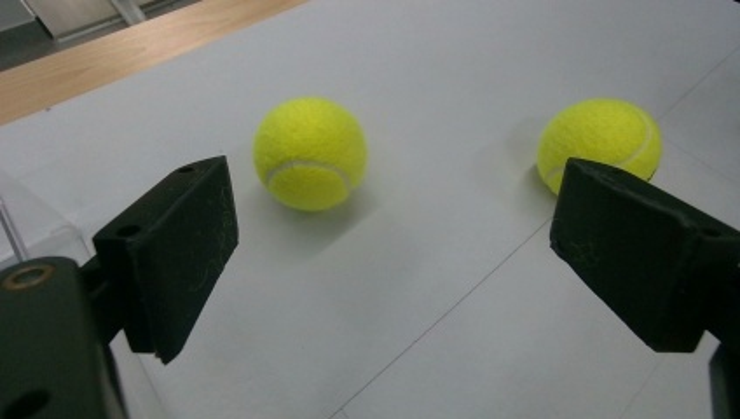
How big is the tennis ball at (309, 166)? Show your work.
Physical span ~ 6.2 cm
Endpoints: (309, 98), (309, 210)
Span in the image = 210 - 98 = 112 px
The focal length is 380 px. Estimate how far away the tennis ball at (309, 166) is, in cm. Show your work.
Depth = focal length * physical span / span in the image = 380 * 6.2 / 112 = 21.0 cm
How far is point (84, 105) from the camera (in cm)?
28.8
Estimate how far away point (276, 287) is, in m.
0.214
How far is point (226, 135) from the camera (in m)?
0.276
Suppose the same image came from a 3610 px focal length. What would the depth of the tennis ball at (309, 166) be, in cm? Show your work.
Depth = focal length * physical span / span in the image = 3610 * 6.2 / 112 = 199.8 cm
